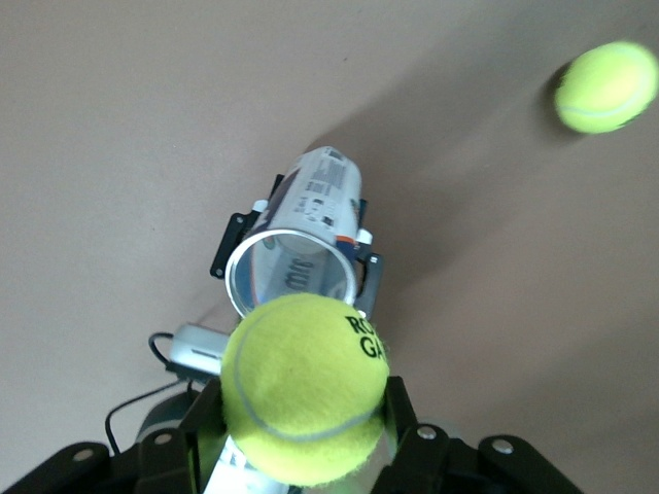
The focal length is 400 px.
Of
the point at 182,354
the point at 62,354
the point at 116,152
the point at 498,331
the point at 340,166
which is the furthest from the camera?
the point at 62,354

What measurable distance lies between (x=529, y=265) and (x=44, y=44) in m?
0.54

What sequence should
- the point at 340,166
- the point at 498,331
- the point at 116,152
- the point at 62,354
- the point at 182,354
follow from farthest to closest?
the point at 62,354, the point at 498,331, the point at 116,152, the point at 340,166, the point at 182,354

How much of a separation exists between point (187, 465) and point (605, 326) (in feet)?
1.74

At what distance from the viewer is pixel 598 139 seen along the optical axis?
1.230 feet

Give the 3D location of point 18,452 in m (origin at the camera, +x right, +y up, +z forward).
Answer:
(-0.565, -0.367, 0.712)

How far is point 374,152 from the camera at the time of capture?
400 mm

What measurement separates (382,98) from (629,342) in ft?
1.39

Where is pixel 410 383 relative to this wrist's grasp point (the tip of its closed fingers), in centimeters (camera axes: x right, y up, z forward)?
(11.8, -12.5, 38.1)

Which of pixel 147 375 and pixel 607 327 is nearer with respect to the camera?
pixel 607 327

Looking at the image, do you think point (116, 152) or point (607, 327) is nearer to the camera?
point (116, 152)

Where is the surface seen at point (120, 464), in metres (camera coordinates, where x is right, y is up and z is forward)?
(-0.057, -0.059, 0.107)

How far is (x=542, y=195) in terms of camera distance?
40.6 centimetres

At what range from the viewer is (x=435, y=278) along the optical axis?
0.46 metres

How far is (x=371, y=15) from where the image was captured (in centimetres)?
34.3

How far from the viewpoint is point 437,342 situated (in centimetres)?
51.0

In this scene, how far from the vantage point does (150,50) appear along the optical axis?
37.0cm

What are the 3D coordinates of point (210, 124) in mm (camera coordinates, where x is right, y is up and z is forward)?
(-122, 125, 400)

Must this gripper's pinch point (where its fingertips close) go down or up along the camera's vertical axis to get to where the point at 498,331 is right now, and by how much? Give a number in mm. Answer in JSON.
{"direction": "down", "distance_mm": 44}

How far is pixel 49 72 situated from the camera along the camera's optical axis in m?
0.39

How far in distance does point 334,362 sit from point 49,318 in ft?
1.86

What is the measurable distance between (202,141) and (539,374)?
19.82 inches

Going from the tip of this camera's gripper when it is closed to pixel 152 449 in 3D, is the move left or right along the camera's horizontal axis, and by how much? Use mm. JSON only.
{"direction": "left", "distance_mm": 38}

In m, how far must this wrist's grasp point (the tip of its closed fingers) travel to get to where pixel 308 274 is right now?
0.16

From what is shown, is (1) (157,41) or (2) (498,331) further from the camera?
(2) (498,331)

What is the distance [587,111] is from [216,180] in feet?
1.14

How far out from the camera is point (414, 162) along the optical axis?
0.40 m
